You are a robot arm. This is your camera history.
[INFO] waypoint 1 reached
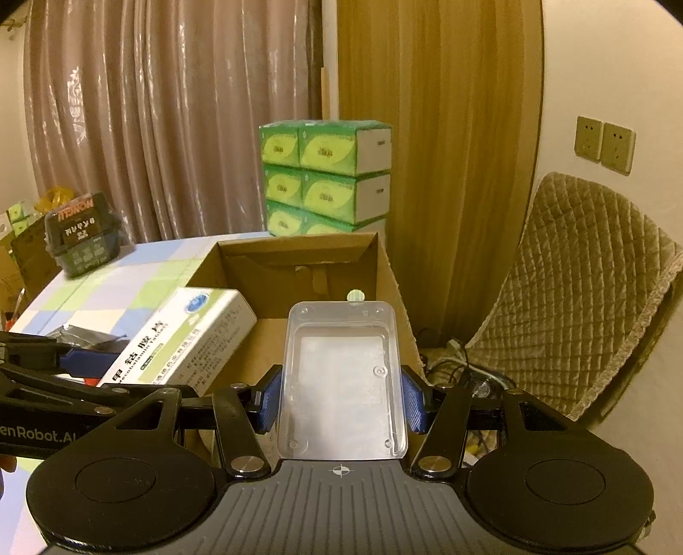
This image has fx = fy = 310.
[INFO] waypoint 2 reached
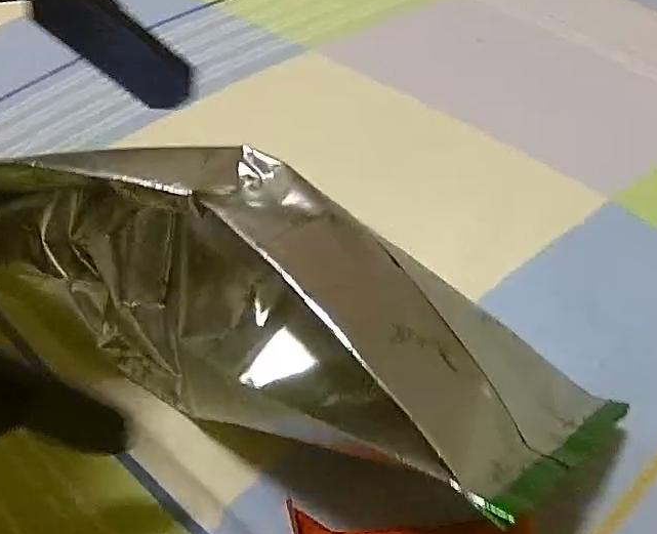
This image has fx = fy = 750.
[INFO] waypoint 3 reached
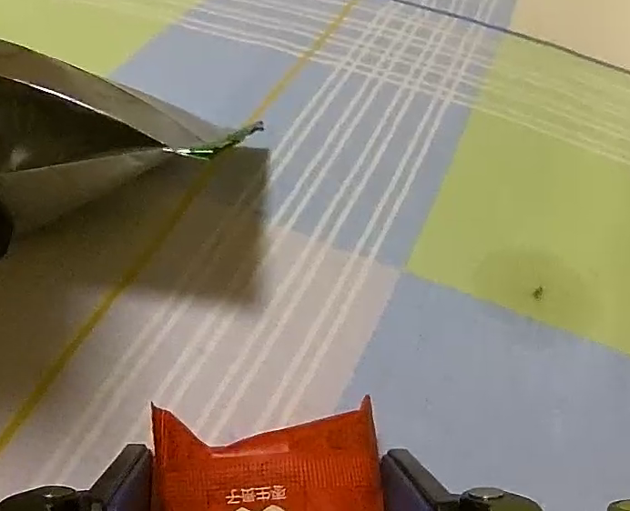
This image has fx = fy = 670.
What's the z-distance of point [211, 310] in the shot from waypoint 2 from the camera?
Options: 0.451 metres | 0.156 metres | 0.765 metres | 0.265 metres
0.156 metres
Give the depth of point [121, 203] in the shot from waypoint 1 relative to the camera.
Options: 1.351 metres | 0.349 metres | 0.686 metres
1.351 metres
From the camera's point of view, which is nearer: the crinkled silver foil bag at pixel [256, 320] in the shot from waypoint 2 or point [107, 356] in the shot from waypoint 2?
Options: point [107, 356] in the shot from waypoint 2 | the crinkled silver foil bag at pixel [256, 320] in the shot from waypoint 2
the crinkled silver foil bag at pixel [256, 320] in the shot from waypoint 2
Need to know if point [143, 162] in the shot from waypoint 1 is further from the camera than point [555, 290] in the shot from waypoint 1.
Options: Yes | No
Yes
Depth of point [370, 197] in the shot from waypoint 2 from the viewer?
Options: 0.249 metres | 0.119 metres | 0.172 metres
0.249 metres
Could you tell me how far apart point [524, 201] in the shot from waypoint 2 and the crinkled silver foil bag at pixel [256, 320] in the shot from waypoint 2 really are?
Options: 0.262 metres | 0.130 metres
0.130 metres
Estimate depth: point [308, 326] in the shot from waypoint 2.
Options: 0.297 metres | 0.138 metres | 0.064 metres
0.138 metres
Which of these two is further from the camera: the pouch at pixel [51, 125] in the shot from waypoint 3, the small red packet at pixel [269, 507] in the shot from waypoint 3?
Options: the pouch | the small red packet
the pouch
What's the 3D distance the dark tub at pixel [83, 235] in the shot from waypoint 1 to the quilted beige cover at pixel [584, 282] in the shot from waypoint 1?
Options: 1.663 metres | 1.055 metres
1.055 metres
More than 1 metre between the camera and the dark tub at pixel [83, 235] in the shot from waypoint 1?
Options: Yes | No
No
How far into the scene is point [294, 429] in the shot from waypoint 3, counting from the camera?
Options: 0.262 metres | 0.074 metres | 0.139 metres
0.139 metres
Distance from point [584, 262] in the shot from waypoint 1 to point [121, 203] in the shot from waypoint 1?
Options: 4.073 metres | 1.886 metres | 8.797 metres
1.886 metres
